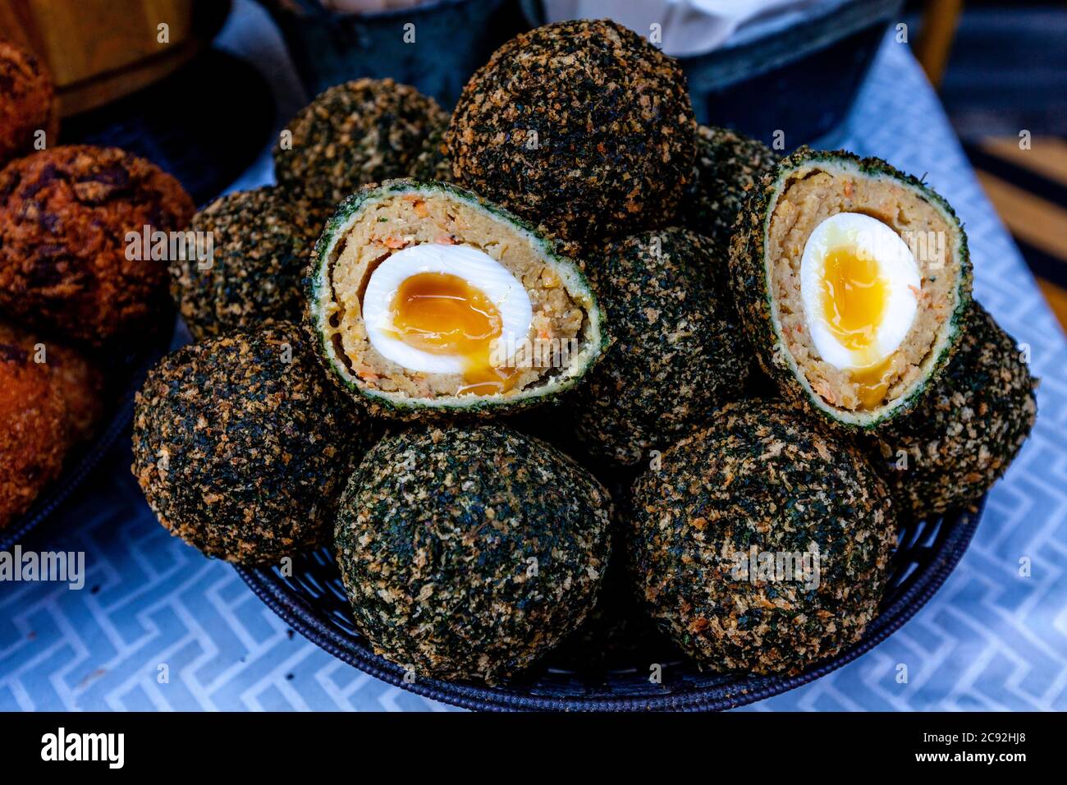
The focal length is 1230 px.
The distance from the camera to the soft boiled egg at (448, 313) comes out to 385 millimeters.
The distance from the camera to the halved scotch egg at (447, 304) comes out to 385 millimeters.
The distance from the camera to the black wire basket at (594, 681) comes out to 383 millimeters.
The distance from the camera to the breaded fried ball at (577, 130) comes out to 384 millimeters.
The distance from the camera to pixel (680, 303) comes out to 391 millimeters.
